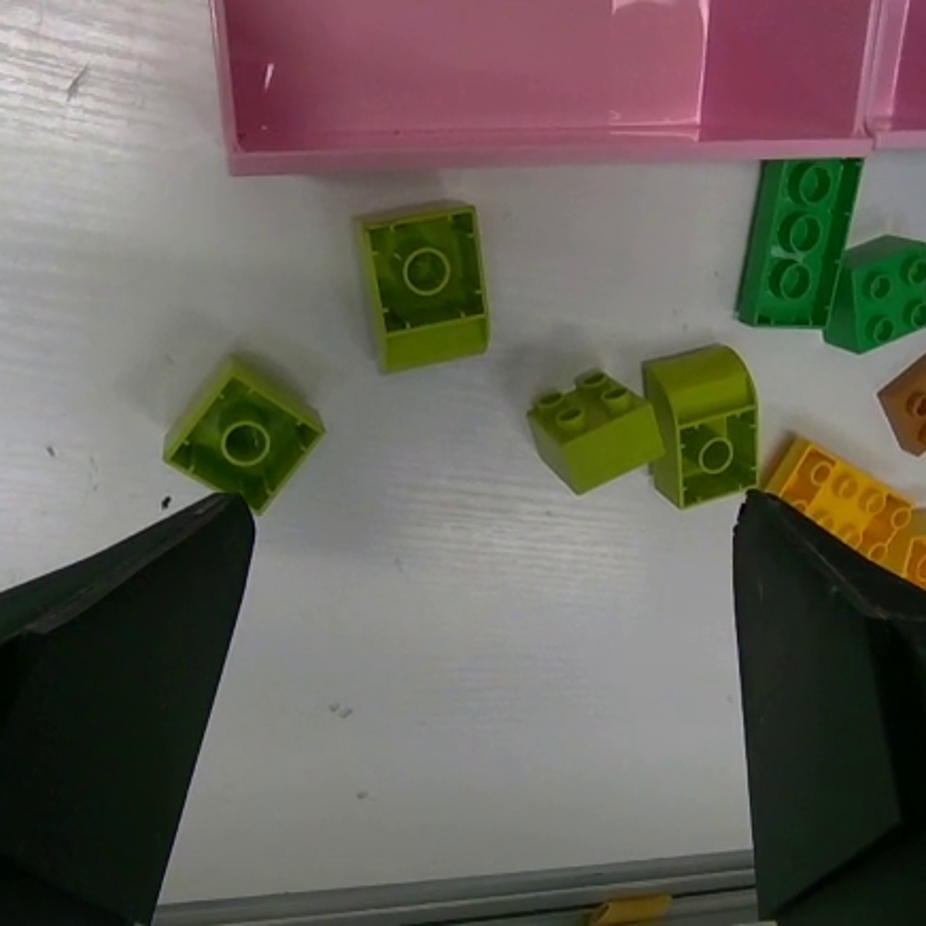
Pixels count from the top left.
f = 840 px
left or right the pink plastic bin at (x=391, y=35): Left.
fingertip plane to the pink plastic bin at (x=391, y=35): 5.6 in.
